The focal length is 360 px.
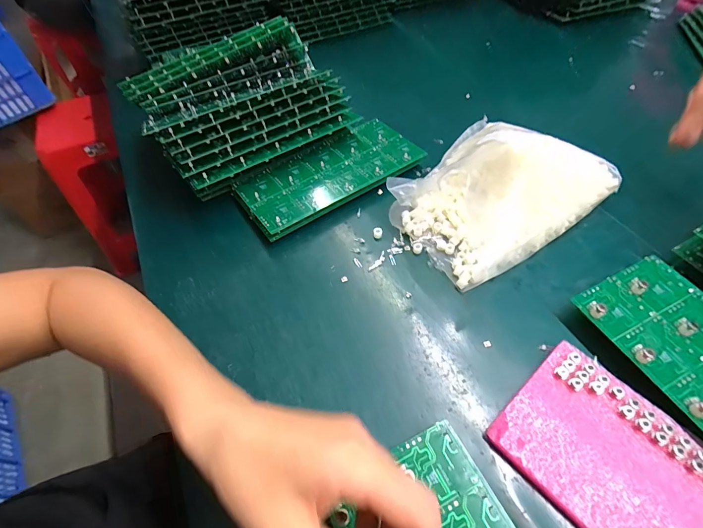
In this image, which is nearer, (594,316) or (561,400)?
(561,400)

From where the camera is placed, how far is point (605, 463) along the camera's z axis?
25.8 cm

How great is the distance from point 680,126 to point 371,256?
0.33 meters

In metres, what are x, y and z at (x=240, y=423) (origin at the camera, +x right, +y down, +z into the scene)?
(-0.058, 0.083, 0.189)

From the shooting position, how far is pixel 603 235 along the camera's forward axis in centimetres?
39.5

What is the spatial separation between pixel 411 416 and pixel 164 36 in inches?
27.51

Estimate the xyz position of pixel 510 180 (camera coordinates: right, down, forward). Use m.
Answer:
(0.163, -0.085, 0.371)

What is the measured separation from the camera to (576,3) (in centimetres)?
70.7

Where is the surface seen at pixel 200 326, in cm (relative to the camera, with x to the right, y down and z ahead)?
(-14.4, 6.0, 34.6)

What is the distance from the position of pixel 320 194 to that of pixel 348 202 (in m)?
0.04

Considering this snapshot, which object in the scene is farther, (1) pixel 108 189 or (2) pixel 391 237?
(1) pixel 108 189

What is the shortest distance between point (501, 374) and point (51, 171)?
56.40 inches

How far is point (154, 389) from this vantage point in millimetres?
215

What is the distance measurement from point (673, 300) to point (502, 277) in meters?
0.14

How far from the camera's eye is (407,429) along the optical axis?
283 millimetres

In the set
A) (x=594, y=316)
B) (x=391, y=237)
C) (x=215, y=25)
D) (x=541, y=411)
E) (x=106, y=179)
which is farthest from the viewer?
(x=106, y=179)

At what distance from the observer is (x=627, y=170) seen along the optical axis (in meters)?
0.72

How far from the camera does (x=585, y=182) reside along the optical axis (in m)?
0.39

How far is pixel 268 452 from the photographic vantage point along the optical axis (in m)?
0.17

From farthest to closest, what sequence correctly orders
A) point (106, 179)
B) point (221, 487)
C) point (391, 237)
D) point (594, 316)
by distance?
1. point (106, 179)
2. point (391, 237)
3. point (594, 316)
4. point (221, 487)

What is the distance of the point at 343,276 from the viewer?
37.7 centimetres

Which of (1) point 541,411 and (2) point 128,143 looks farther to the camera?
(2) point 128,143

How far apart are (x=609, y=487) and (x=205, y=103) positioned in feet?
1.86
